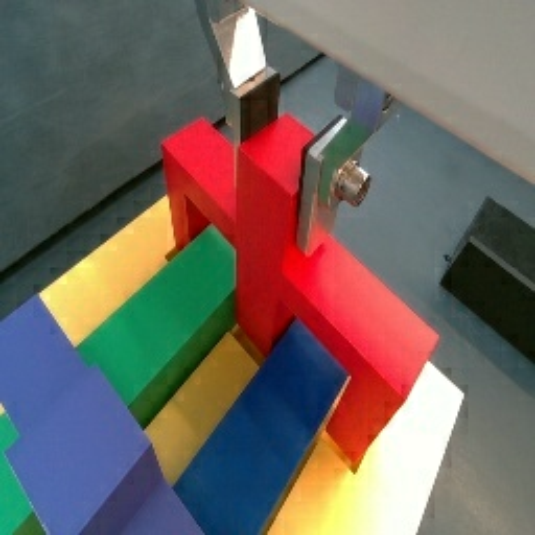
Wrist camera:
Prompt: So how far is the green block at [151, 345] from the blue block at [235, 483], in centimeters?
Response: 6.6 centimeters

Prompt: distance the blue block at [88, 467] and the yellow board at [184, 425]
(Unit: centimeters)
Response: 8.4 centimeters

